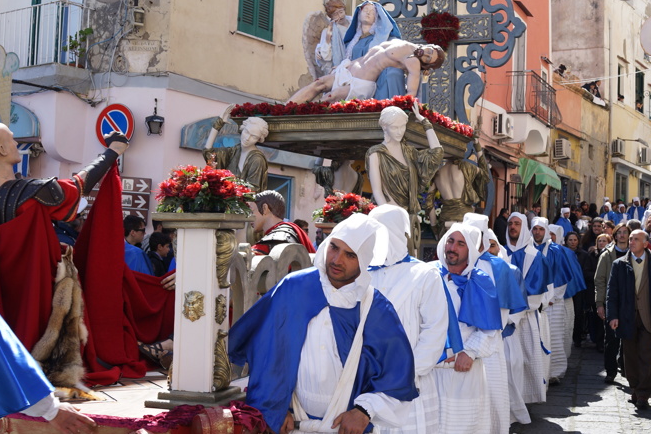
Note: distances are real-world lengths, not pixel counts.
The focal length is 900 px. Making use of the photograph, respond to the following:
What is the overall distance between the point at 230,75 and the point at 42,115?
9.52 feet

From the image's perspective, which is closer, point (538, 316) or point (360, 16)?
point (360, 16)

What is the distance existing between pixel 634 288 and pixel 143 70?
7726 mm

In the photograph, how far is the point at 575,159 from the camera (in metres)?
27.6

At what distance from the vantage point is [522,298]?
7.41m

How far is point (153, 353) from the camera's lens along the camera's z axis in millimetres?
5836

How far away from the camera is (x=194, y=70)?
540 inches

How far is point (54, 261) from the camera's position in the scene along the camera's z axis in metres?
5.17

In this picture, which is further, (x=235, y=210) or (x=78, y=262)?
(x=78, y=262)

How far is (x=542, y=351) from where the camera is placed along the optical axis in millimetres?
9496

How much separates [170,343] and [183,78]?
8104 mm

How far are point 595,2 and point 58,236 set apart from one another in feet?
84.7

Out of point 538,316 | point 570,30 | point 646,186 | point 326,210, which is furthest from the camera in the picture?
point 646,186

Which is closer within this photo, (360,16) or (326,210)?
(326,210)

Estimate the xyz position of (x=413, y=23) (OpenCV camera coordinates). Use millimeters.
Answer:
(1077, -2370, 10920)

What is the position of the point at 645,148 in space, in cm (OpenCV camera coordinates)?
(1191, -255, 3289)

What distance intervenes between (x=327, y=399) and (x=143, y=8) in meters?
10.4

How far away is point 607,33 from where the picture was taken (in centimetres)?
2842

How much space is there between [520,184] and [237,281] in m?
18.1

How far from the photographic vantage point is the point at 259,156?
7986 mm

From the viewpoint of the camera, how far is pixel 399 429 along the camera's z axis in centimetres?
543

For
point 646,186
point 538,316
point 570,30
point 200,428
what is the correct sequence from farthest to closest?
point 646,186 → point 570,30 → point 538,316 → point 200,428

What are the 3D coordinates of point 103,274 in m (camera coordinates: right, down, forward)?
(-1.34, 0.35, 5.54)
